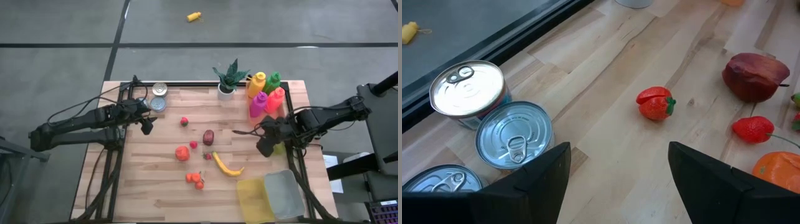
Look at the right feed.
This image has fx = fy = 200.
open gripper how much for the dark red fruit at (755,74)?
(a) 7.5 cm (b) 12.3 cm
a
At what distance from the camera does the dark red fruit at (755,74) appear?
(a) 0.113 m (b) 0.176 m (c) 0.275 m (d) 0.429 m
c
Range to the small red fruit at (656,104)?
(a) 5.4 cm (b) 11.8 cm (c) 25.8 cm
c
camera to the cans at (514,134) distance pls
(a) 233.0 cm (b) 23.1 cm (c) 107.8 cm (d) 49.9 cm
b
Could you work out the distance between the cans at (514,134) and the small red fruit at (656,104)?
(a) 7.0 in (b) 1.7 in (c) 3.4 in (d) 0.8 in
a
